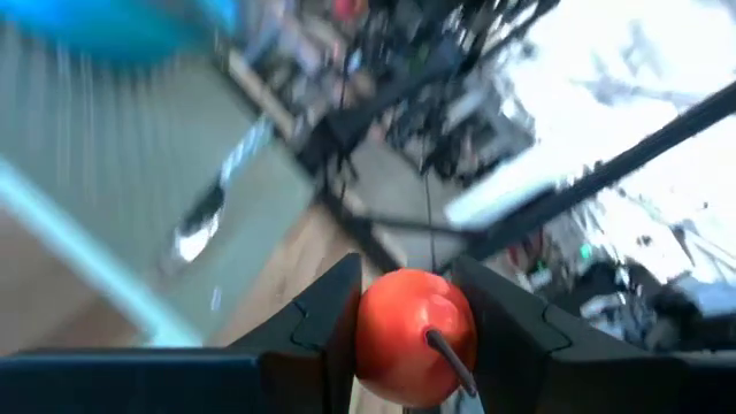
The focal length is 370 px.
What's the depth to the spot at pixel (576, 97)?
7.7 feet
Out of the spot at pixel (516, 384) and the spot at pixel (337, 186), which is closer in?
the spot at pixel (516, 384)
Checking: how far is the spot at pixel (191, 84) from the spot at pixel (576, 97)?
8.5 feet
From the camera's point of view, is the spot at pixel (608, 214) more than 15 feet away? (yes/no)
no
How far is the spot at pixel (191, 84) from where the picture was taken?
1.0 feet
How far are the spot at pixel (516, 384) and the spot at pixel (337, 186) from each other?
2.4 feet
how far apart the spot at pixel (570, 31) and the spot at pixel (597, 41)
0.6 feet
